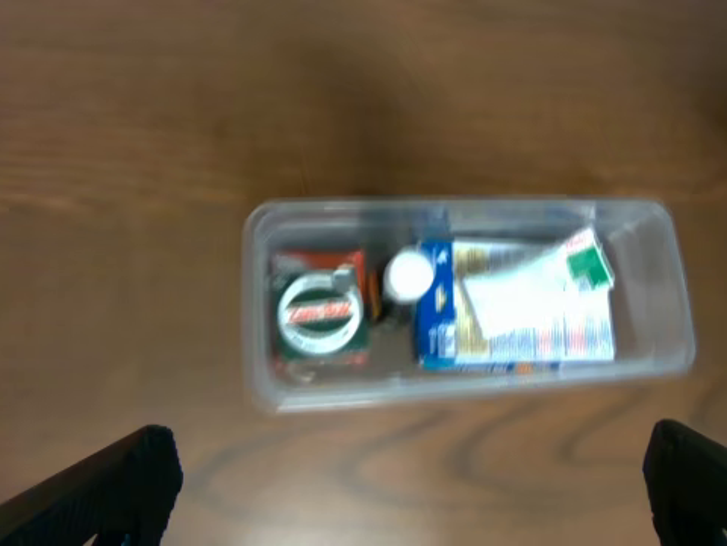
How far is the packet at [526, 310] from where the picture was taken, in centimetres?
37.6
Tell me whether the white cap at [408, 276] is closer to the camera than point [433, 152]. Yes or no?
yes
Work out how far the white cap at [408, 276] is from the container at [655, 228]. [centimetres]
21.1
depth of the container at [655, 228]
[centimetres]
37.3
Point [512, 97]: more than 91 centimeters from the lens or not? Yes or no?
no
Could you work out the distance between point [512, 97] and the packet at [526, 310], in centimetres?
23.0
